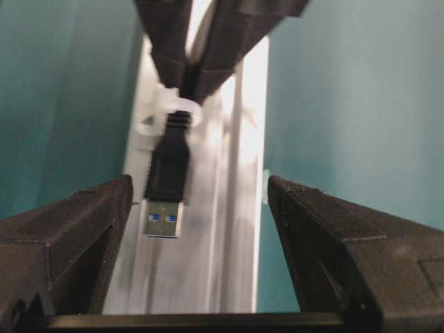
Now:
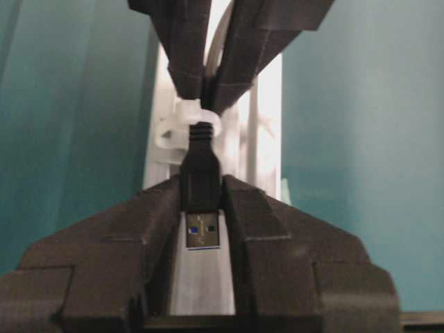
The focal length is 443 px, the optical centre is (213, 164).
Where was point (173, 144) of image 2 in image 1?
[155, 131]
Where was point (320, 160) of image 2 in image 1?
[303, 151]
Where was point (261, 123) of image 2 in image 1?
[245, 113]
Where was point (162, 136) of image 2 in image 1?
[143, 123]
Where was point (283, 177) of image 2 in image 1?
[265, 168]
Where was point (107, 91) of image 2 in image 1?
[92, 75]
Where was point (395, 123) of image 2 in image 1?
[378, 117]
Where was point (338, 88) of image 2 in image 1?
[323, 80]
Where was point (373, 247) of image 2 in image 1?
hidden
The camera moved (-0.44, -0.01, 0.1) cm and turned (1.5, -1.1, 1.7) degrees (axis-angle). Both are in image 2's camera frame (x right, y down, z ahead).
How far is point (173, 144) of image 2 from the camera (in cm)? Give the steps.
In image 1: (155, 131)
Lens distortion: small
With the camera's turn undone = (155, 131) rotated by (-1.5, 1.1, -1.7) degrees = (163, 144)
Shift in x = 163 - 173 = -10 px
Pixels from centre = 163 - 213 = -50 px
Depth = (focal length * move right - pixels from centre * move ahead) / shift = (443 * (-0.44) - (-50) * 0.1) / (-10) = (-194.92 - (-5)) / (-10) = -189.92 / (-10) = 19.0 cm
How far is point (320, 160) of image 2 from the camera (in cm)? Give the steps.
In image 1: (303, 151)
Lens distortion: small
With the camera's turn undone = (303, 151) rotated by (-1.5, 1.1, -1.7) degrees = (312, 160)
Shift in x = 312 - 320 = -8 px, too small to triangulate
Estimated depth ≈ 22.0 cm
